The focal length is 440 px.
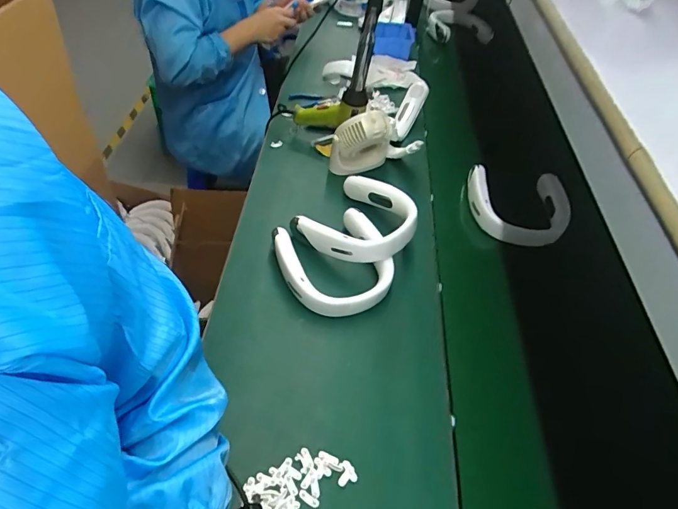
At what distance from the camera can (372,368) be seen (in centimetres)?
68.5

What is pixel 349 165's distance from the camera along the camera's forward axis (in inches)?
38.19

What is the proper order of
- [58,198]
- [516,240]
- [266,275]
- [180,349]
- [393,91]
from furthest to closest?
1. [393,91]
2. [516,240]
3. [266,275]
4. [180,349]
5. [58,198]

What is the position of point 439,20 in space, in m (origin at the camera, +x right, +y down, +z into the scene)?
(0.261, -0.614, 1.173)

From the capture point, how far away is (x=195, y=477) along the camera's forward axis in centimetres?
33.2

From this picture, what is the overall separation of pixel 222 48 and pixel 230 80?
0.411 ft

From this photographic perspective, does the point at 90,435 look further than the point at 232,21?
No

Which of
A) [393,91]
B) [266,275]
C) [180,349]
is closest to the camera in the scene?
[180,349]

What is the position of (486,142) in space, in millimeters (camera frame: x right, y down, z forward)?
(440, -338, 1352)

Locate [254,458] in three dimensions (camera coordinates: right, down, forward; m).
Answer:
(-0.117, 0.280, 0.598)

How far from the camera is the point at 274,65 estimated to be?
1.217 meters

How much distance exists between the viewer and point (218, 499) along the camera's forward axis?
343 millimetres

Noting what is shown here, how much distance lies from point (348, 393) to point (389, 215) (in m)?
0.366

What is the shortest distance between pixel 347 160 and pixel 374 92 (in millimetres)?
257

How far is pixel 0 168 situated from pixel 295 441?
0.541 m

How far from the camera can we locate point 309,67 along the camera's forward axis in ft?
3.832

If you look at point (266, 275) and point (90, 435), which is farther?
point (266, 275)

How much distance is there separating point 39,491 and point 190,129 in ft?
4.203

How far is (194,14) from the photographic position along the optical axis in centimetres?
93.8

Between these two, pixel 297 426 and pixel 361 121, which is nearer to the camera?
pixel 297 426

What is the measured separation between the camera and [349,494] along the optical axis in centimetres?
59.1

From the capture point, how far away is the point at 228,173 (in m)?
1.407

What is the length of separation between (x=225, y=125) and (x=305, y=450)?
0.974 meters
